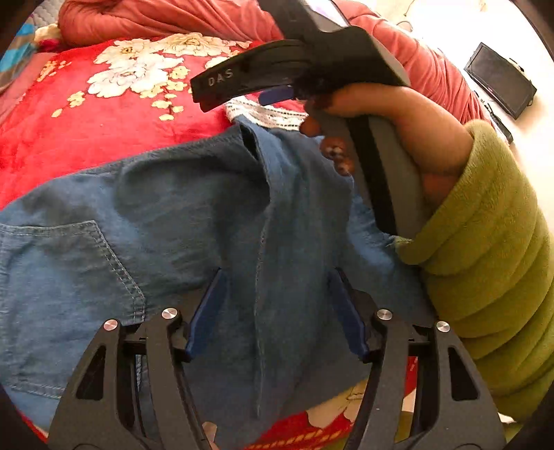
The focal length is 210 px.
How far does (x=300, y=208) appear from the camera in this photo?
0.481 ft

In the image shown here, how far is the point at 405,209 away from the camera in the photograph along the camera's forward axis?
0.11 metres

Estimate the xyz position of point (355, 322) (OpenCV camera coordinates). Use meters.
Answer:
(0.031, 0.040, 0.074)

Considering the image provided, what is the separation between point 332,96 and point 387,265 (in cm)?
14.1

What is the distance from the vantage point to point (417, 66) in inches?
16.12

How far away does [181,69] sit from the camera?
244mm

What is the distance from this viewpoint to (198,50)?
300mm

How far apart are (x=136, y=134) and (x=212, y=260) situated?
5.89 inches

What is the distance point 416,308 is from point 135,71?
0.47 metres

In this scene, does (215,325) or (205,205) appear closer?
(215,325)

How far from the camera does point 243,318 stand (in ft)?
0.36

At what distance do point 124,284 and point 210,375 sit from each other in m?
0.07

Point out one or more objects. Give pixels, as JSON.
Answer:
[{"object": "thick olive-green fleece sleeve", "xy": [485, 249]}, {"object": "dark flat screen", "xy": [499, 83]}]

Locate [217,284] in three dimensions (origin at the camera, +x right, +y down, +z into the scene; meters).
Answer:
(-0.029, 0.031, 0.100)

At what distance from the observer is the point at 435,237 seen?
102mm

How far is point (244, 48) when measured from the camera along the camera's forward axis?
1.207 ft

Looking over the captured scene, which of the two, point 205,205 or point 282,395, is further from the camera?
point 205,205
